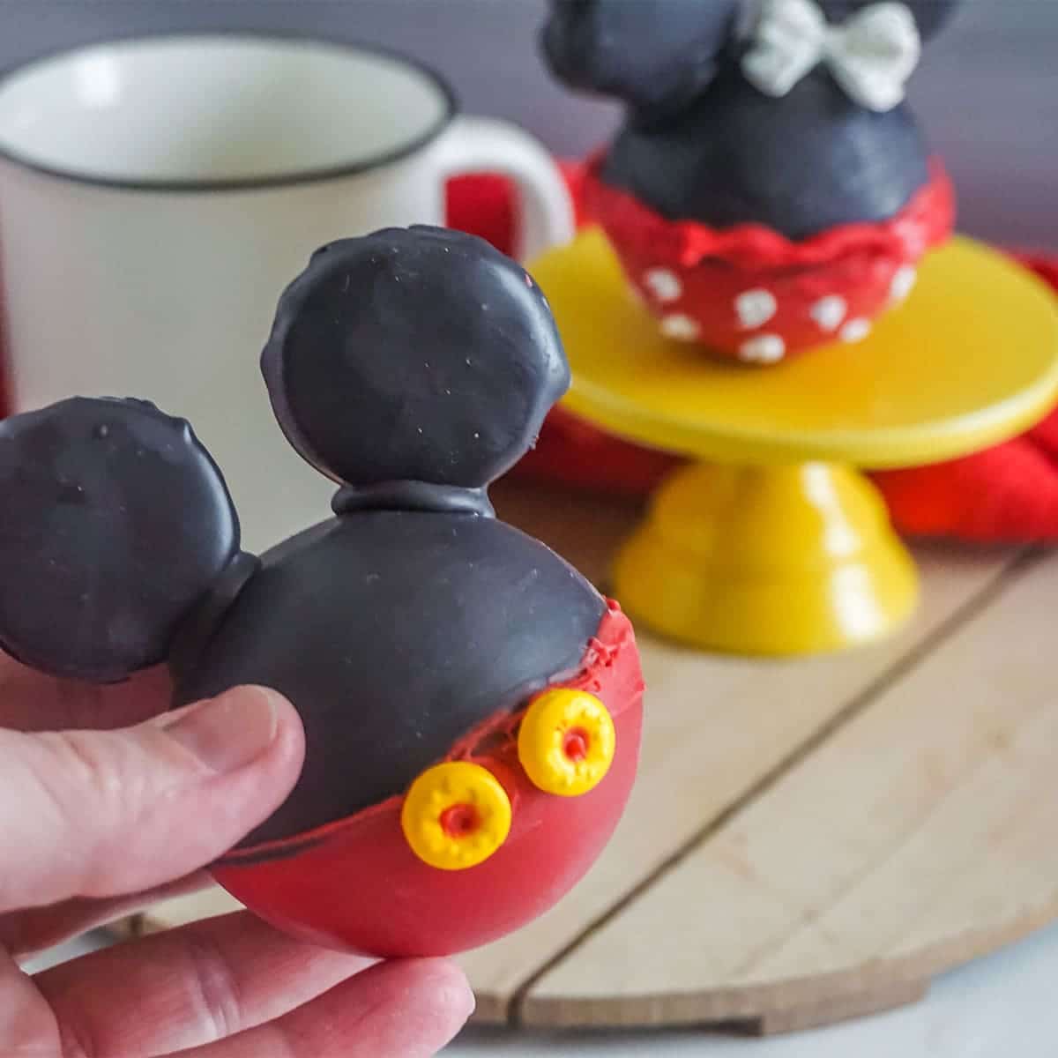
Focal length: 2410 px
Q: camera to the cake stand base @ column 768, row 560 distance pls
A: around 0.511 m
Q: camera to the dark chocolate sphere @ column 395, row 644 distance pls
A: around 0.320 m
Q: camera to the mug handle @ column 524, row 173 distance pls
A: around 0.540 m
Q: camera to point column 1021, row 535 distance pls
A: around 0.541 m
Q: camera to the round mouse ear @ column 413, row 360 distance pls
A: around 0.326 m
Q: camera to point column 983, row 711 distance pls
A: around 0.489 m
